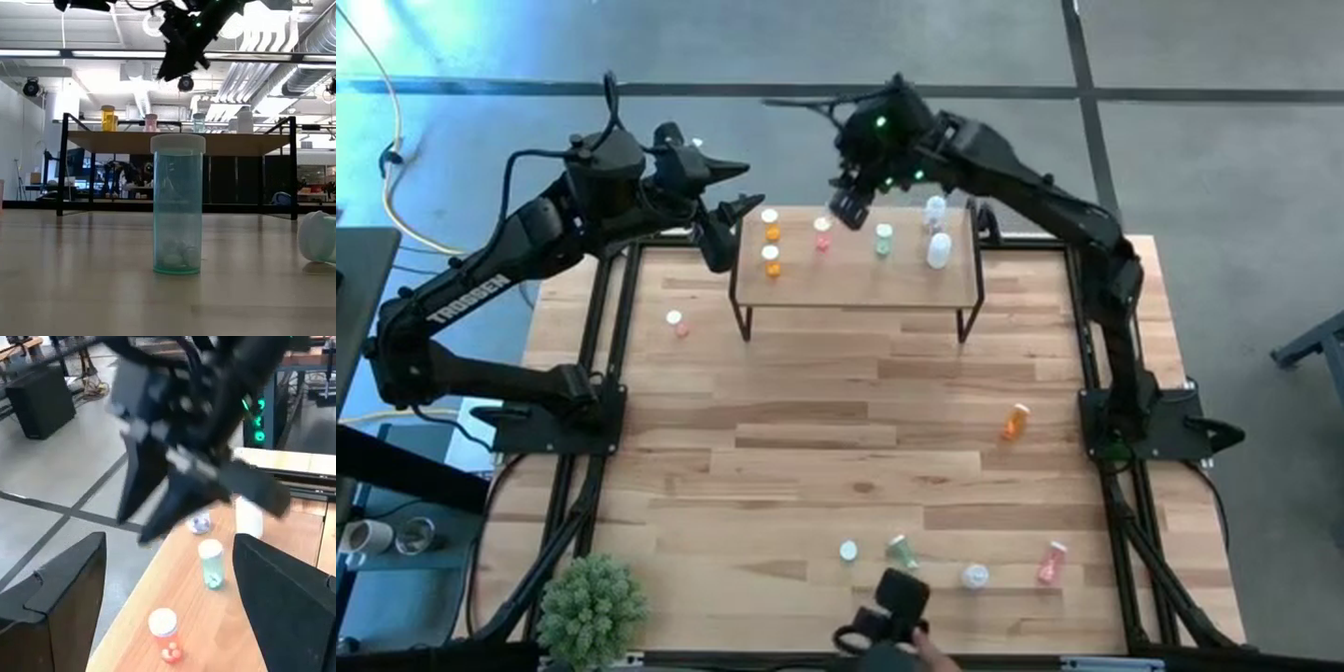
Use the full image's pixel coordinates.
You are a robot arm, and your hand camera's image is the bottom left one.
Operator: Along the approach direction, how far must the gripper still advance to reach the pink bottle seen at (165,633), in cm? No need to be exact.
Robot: The pink bottle seen at (165,633) is 14cm ahead.
